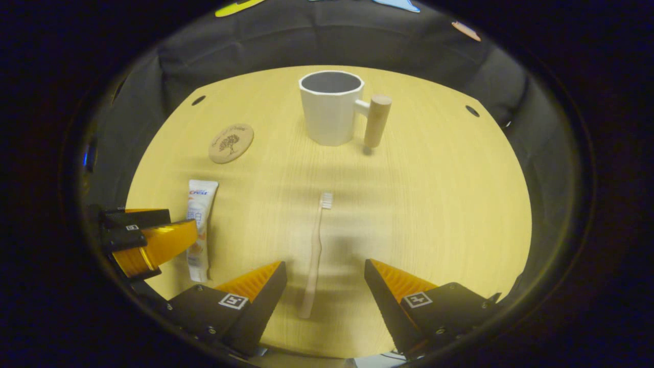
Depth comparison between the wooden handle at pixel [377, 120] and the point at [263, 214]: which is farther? point at [263, 214]
